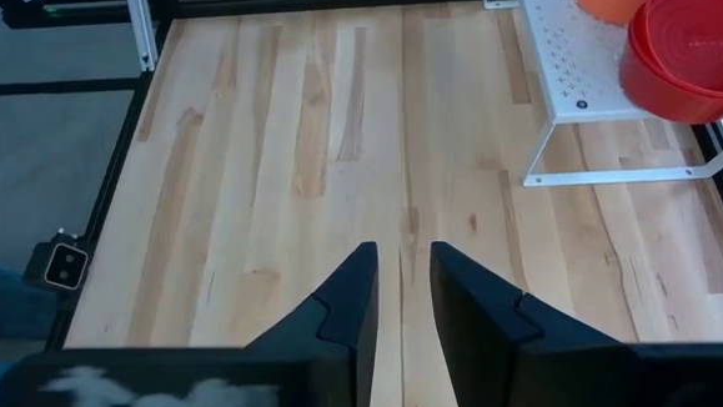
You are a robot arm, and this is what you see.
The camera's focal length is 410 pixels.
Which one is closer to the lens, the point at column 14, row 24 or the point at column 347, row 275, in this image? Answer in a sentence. Measured from the camera, the closer of the point at column 14, row 24 and the point at column 347, row 275 is the point at column 347, row 275.
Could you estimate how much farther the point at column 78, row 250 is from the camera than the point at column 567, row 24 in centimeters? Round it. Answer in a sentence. In this image, the point at column 78, row 250 is behind the point at column 567, row 24 by roughly 7 centimeters.
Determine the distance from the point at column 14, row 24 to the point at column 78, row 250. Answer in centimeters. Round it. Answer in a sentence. The straight-line distance between the point at column 14, row 24 and the point at column 78, row 250 is 49 centimeters.
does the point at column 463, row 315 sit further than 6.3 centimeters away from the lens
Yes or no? Yes
